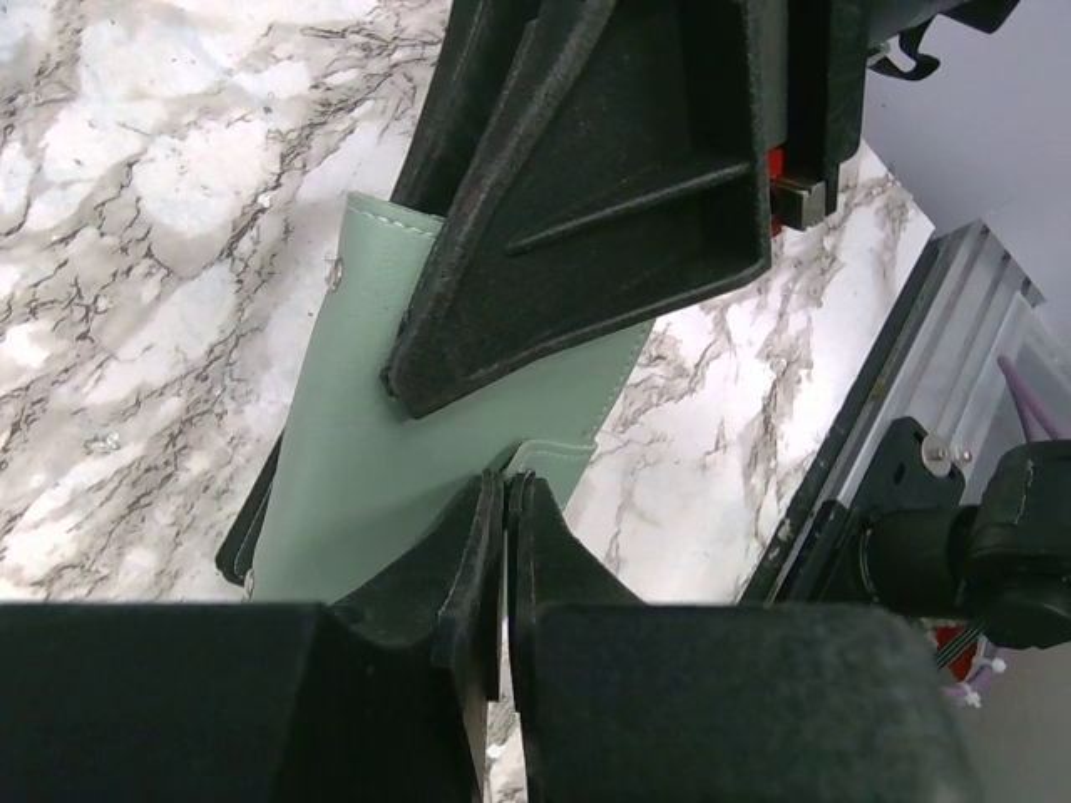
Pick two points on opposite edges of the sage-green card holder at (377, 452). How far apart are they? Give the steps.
Physical size ≈ 6.9 cm
Opposite edges: (296, 392), (582, 470)
Size in pixels = √((582 - 296)² + (470 - 392)²) = 296 px
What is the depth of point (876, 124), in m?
0.505
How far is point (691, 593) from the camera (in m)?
0.345
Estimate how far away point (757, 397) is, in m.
0.393
